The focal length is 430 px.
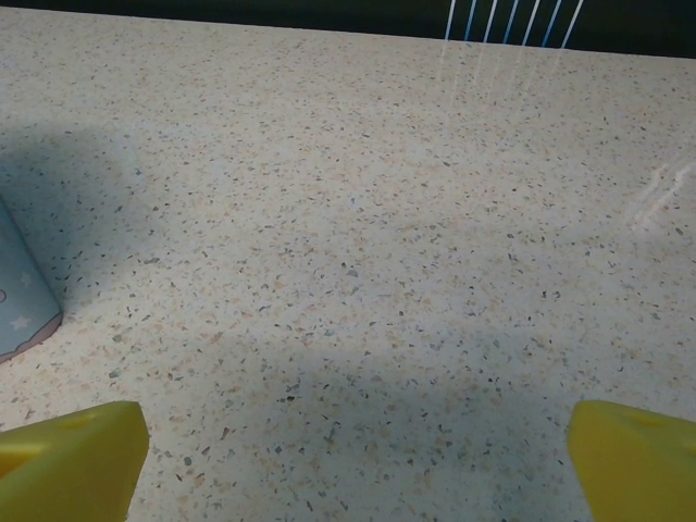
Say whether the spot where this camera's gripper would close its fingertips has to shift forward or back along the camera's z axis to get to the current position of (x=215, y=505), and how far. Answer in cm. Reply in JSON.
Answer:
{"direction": "forward", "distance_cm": 5.4}

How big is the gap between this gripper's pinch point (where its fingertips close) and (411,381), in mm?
89

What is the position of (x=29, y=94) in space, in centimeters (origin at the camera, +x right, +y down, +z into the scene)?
(-23.4, -12.5, 30.8)

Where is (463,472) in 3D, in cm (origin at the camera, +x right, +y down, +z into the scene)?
(4.2, 7.6, 15.6)

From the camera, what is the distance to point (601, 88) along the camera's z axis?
0.338 metres

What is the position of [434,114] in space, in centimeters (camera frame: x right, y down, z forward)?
(6.1, -10.8, 30.6)

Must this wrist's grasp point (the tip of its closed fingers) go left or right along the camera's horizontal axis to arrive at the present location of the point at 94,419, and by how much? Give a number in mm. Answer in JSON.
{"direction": "left", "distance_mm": 51}

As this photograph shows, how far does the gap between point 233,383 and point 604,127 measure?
0.992 ft

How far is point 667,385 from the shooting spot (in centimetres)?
17.9

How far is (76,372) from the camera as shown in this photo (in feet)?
0.576

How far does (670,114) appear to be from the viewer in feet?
1.038

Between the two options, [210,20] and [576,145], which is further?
[210,20]

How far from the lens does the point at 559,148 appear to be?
0.935 ft

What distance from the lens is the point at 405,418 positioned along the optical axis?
0.168m

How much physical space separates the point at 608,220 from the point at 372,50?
0.240 m

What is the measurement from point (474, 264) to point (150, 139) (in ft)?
0.720

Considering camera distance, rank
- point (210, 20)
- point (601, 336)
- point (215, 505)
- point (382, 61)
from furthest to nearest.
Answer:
1. point (210, 20)
2. point (382, 61)
3. point (601, 336)
4. point (215, 505)

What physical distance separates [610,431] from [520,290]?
0.135m

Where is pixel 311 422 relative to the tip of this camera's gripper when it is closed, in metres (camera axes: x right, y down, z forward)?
(-0.016, 0.027, 0.073)

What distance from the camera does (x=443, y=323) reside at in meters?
0.196

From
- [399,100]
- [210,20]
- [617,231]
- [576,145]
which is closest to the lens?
[617,231]

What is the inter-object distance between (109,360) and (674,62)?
1.591 ft

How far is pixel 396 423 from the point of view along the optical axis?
166 millimetres

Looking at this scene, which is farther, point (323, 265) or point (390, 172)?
point (390, 172)

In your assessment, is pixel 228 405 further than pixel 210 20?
No

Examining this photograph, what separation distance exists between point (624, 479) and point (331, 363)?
12.1 cm

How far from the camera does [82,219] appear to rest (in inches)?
9.08
